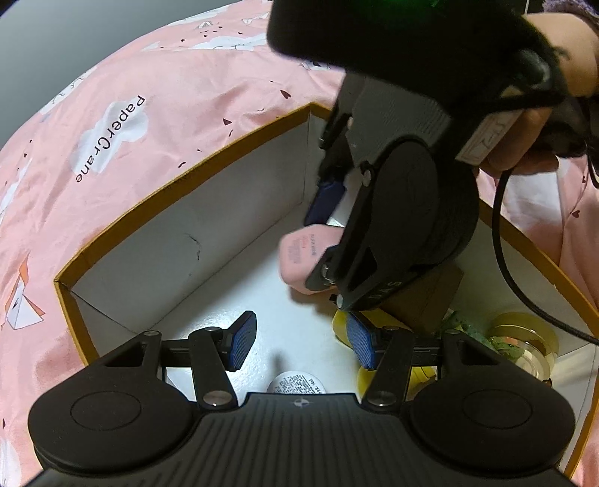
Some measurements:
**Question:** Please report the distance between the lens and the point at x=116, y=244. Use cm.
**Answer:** 13.1 cm or so.

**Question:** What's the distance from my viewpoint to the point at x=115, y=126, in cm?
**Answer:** Approximately 33.1 cm.

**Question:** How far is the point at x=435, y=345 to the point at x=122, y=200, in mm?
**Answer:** roughly 314 mm

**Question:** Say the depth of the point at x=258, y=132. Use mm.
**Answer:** Looks like 165 mm.

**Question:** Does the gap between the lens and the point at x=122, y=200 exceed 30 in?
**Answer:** no

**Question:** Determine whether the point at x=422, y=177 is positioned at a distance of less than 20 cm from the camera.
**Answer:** yes

